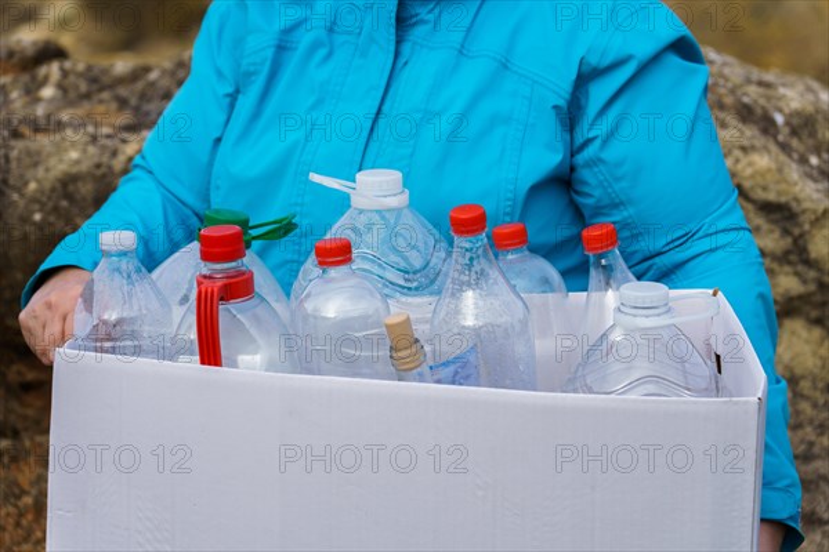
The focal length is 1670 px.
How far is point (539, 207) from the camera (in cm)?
167.7
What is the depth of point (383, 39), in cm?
172.5
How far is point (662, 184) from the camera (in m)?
1.646
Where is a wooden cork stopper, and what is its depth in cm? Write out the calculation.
Position in the image: (404, 342)
Endpoints: (395, 312), (412, 369)
Apparent span = √((412 − 395)² + (369 − 312)²) = 59 px
Real span ≈ 4.8 cm
Distance from the camera = focal length × real span / apparent span = 1670 × 4.8 / 59 = 135.9 cm
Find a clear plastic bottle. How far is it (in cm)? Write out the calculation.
Position in the image: (480, 315)
Endpoints: (462, 206), (492, 387)
Apparent span = √((492 − 462)² + (387 − 206)²) = 183 px
Real span ≈ 16.1 cm
Distance from the camera = focal length × real span / apparent span = 1670 × 16.1 / 183 = 146.9 cm
